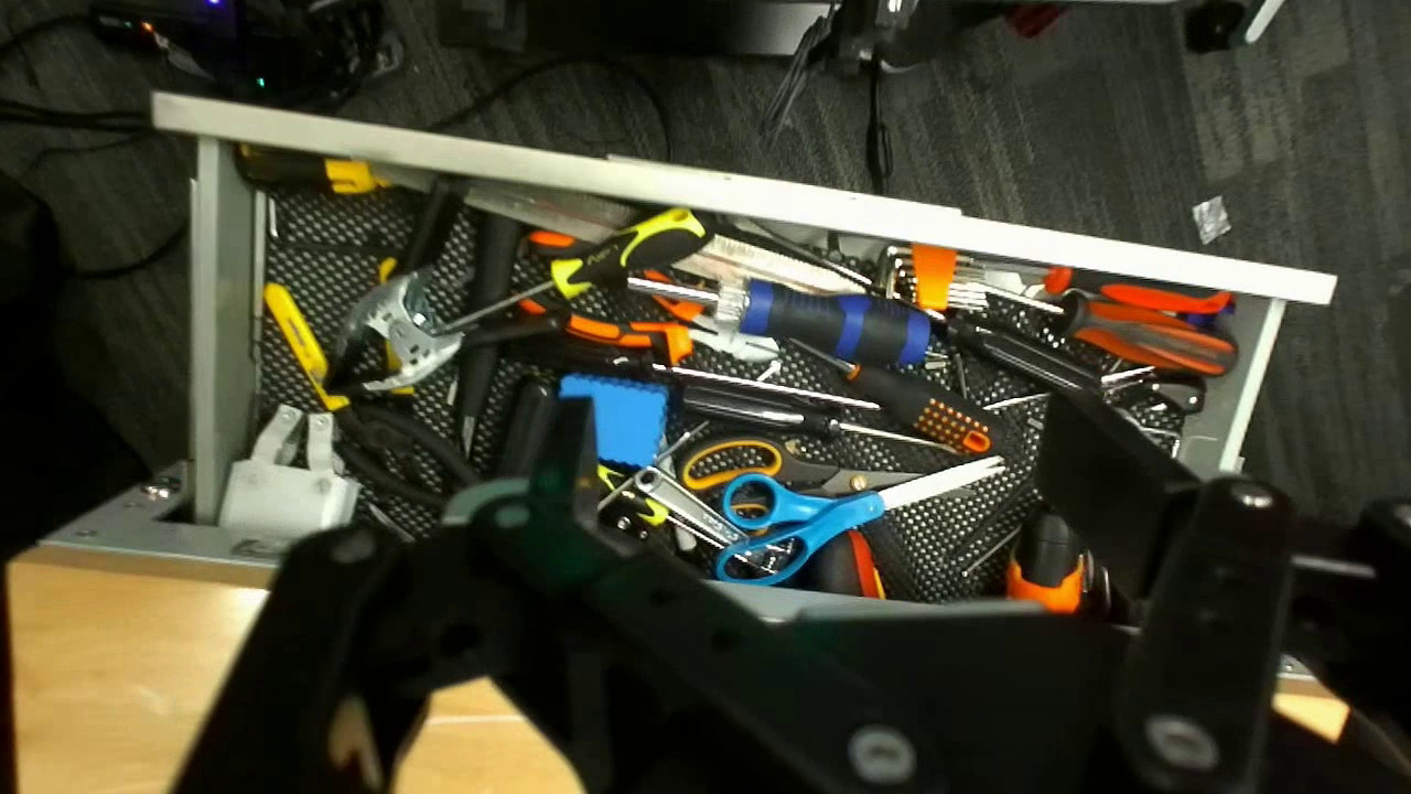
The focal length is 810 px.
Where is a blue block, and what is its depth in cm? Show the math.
Pixel: (623, 419)
Edge pixels: (606, 459), (617, 380)
Apparent span = sqrt((617 - 606)^2 + (459 - 380)^2) = 80 px
Physical span: about 5.2 cm
Depth = focal length * physical span / apparent span = 810 * 5.2 / 80 = 52.6 cm
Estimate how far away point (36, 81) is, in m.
1.178
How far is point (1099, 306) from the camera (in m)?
0.538
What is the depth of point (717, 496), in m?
0.559
